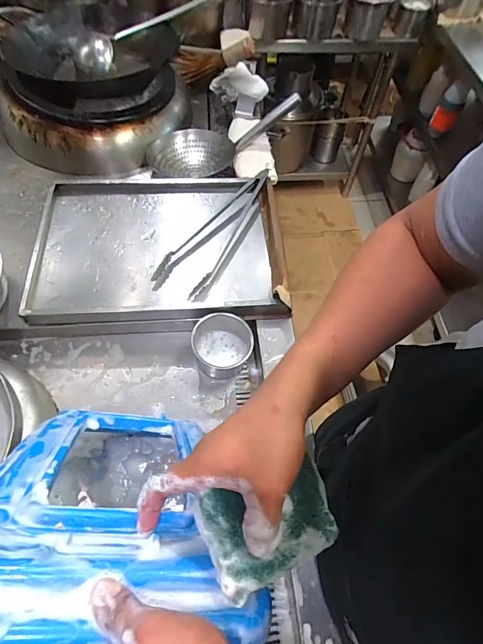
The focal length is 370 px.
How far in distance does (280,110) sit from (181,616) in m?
0.984

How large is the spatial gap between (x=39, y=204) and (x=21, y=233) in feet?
0.323

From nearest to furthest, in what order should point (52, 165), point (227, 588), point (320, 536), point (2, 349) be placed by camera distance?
point (227, 588) < point (320, 536) < point (2, 349) < point (52, 165)

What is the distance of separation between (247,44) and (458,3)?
2.253 feet

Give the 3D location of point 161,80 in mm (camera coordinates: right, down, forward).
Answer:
(-227, -687, 1044)

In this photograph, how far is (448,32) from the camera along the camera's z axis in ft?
3.960

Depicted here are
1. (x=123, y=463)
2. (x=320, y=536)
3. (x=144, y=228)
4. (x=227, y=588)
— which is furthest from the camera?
(x=144, y=228)

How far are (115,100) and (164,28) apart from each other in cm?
31.9

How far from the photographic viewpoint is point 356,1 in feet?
4.091

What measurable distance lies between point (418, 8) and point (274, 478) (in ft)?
5.401

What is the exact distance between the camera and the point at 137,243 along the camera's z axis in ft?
2.797

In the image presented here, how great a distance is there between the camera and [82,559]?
284mm

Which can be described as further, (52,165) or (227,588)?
(52,165)

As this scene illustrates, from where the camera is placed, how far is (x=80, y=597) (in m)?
0.268

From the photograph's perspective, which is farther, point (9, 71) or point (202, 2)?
point (202, 2)

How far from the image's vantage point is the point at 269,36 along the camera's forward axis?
50.31 inches

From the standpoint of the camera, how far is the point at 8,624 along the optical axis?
24.8cm

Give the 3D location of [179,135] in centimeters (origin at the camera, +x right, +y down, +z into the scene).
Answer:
(-17.8, -53.3, 104.9)

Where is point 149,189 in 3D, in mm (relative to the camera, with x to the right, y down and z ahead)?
(-230, -331, 914)

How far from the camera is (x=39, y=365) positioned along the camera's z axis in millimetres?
745

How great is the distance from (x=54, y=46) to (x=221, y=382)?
107.3 centimetres

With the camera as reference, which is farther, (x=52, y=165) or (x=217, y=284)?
(x=52, y=165)

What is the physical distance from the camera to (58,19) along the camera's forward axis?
3.519 feet
